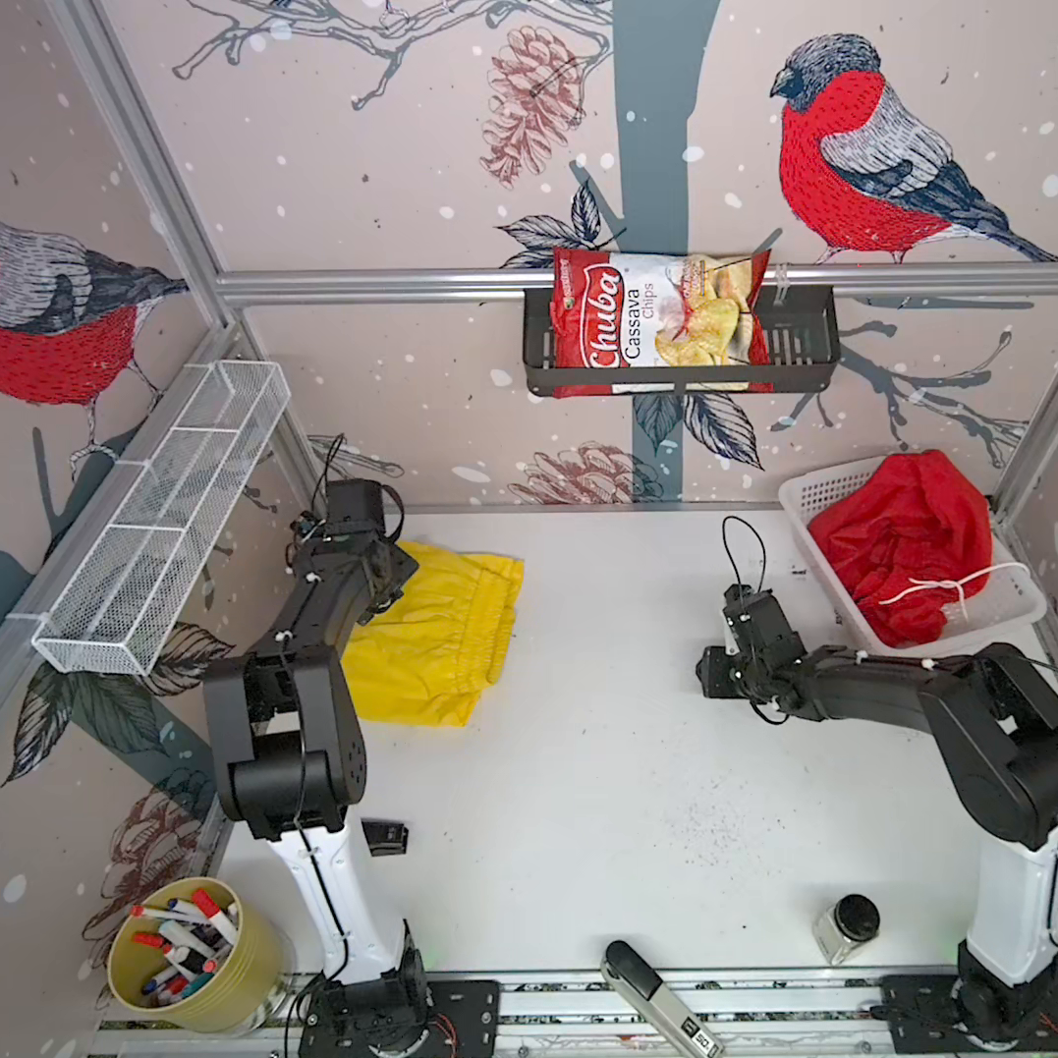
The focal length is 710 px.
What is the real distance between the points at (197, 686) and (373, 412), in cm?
47.5
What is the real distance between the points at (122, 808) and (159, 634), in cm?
25.9
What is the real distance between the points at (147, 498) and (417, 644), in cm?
37.5
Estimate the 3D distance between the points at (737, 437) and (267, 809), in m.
0.906
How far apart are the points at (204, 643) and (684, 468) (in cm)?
77.7
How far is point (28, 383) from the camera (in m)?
0.694
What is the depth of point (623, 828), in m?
0.883
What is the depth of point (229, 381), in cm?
95.1
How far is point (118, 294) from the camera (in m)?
0.818
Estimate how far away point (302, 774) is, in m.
0.524
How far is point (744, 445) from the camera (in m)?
1.221
